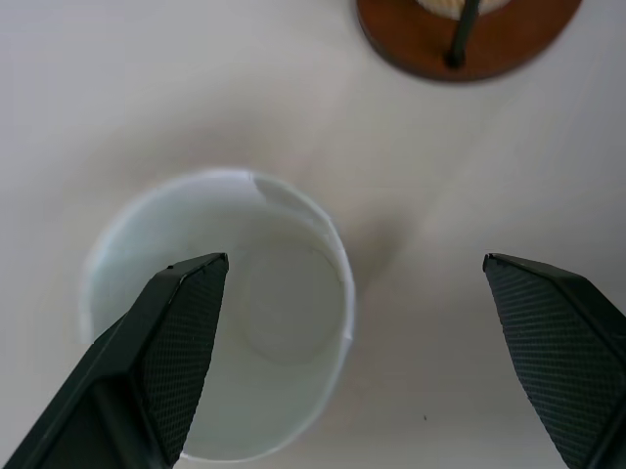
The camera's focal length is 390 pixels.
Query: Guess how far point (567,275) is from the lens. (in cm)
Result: Maybe 7.6 cm.
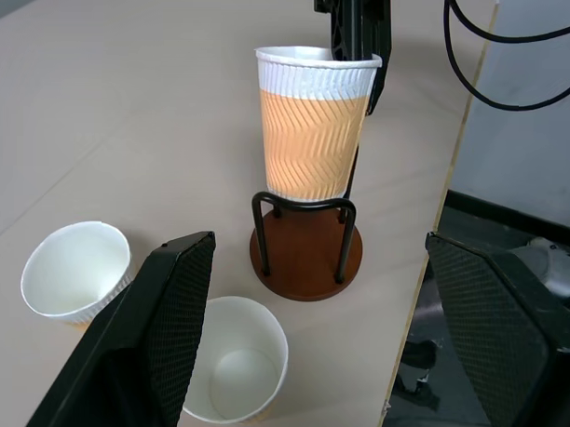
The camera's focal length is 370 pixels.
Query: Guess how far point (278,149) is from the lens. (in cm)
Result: Maybe 22.6 cm.
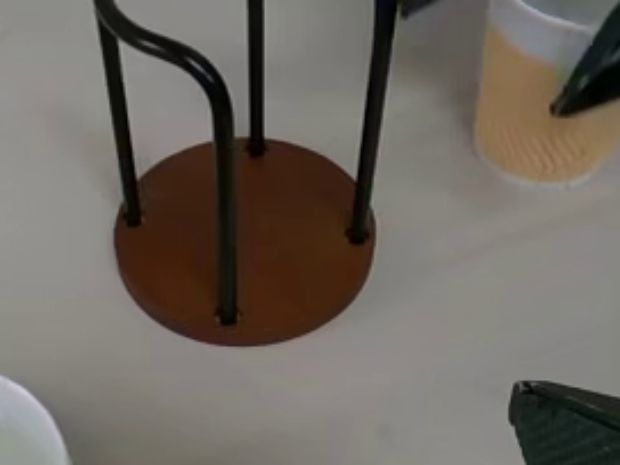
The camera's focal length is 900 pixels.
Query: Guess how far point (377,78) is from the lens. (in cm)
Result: Maybe 32.2 cm.
